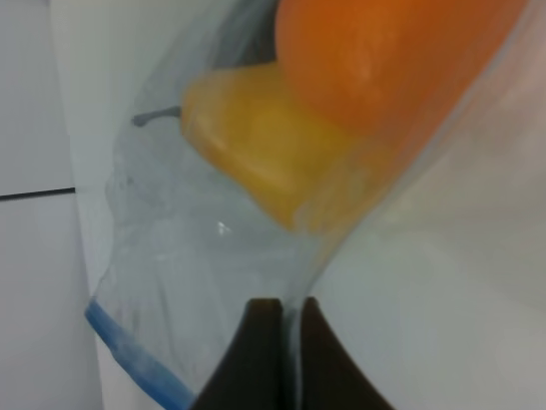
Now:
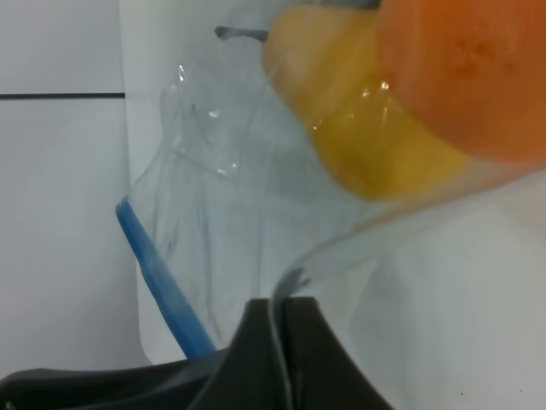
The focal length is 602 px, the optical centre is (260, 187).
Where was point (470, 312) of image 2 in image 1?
[408, 383]
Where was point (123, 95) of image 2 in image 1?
[73, 190]
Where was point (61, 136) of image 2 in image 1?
[12, 238]
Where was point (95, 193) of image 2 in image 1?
[51, 291]
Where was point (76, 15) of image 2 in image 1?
[21, 118]
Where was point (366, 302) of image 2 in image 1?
hidden
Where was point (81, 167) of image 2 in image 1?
[35, 267]
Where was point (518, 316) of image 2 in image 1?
[450, 384]
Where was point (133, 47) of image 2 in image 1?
[79, 144]
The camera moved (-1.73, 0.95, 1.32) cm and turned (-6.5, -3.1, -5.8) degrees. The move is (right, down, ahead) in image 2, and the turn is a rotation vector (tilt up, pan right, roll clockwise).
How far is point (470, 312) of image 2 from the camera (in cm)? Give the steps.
Match in image 1: (408, 383)
Lens distortion: small
Without the rotation = (408, 383) rotated by (6.5, 3.1, 5.8) degrees = (421, 327)
Disparity in x = 421 − 470 = -49 px
Pixels from centre = 421 − 260 = 161 px
Depth = (focal length × move right − pixels from centre × move ahead) / disparity = (602 × (-1.73) − 161 × 1.32) / (-49) = (-1041.46 − 212.52) / (-49) = -1253.98 / (-49) = 25.6 cm
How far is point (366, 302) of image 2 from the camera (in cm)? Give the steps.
Match in image 1: hidden, so can't triangulate
Depth by eye ≈ 32.4 cm
